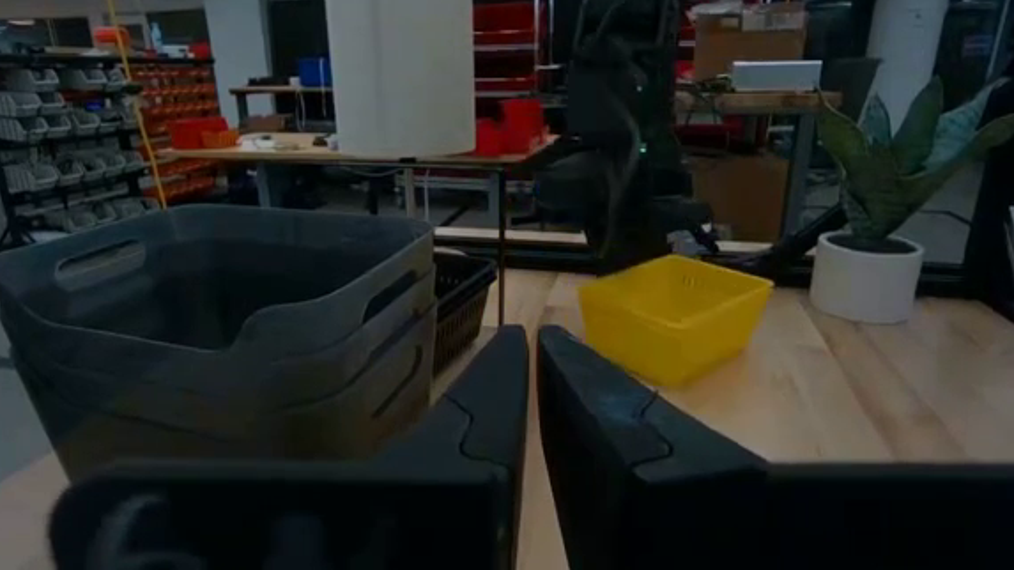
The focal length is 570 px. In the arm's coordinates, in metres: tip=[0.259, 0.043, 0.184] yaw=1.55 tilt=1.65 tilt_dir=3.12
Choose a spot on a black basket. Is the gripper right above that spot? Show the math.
Black basket: pixel (473, 280)
Spot straight below the gripper: below the picture
Error right in the picture: about -0.022 m
Error up in the picture: about 0.335 m
Picture right, in the arm's axes = (cos(yaw), sin(yaw)) = (cos(1.55), sin(1.55)) = (0.021, 1.000)
Picture up, in the arm's axes = (-sin(yaw), cos(yaw)) = (-1.000, 0.021)
Move = error right * picture right + error up * picture up = -0.022 * (0.021, 1.000) + 0.335 * (-1.000, 0.021) = (-0.335, -0.015) m
Target = tip + move = (0.259, 0.043) + (-0.335, -0.015) = (-0.076, 0.028) m
Distance to move = sqrt((-0.335)^2 + (-0.015)^2) = 0.335 m
Lined up (within 0.02 m)? 0.335 >= 0.02, so no
